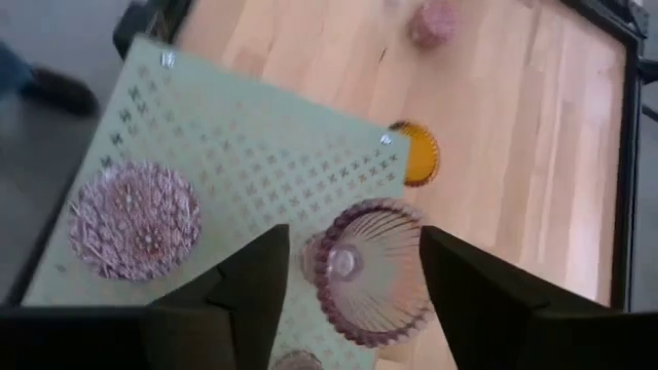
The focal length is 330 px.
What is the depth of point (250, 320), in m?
0.068
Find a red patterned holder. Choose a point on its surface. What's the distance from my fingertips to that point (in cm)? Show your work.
Where the fingertips would meet: at (360, 239), depth ≈ 10.9 cm
Red patterned holder: at (136, 215), depth ≈ 16.9 cm
Ahead = object depth − fingertip depth = 16.9 − 10.9 = 6.0 cm
Right of the fingertips ≈ -10.8 cm
Down from the fingertips ≈ -0.2 cm
Straight-line distance = √(ahead² + right² + down²) = √(6.0² + (-10.8)² + (-0.2)²) = 12.4 cm
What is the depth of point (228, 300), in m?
0.060
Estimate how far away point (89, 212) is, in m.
0.163
